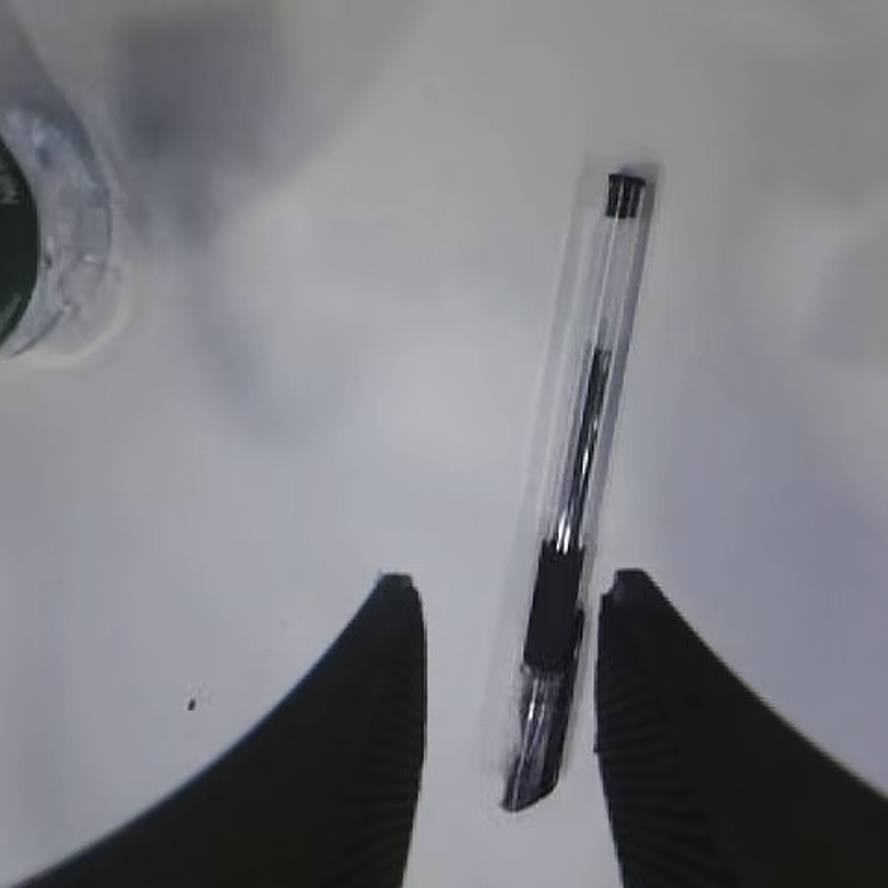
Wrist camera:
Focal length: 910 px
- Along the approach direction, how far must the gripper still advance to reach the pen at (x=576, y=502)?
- Something like 8.3 cm.
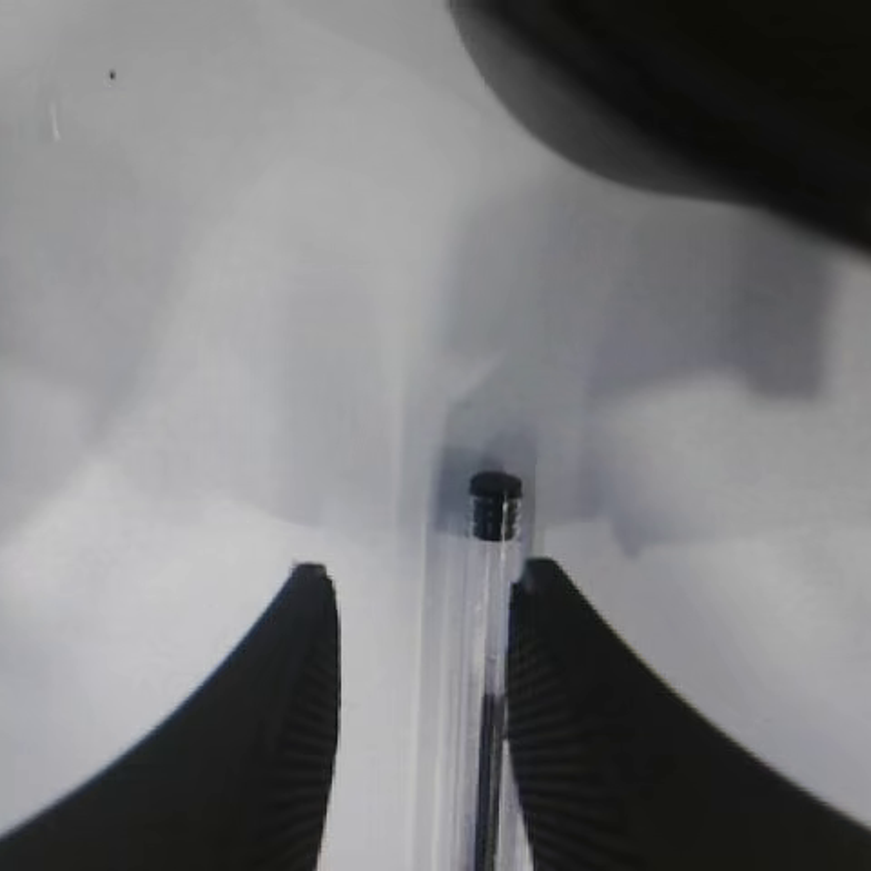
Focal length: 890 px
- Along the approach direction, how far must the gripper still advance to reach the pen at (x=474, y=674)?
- Something like 1.9 cm.
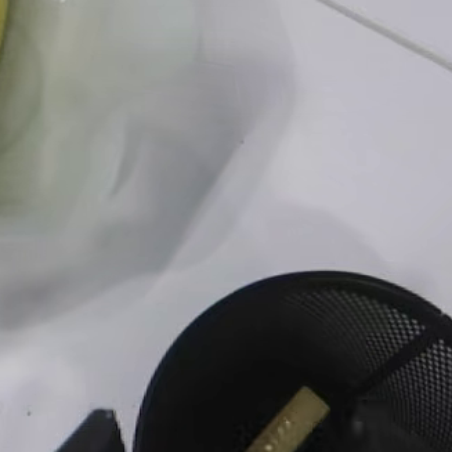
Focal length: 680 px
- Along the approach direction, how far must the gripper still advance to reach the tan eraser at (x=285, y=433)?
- Something like 8.2 cm.
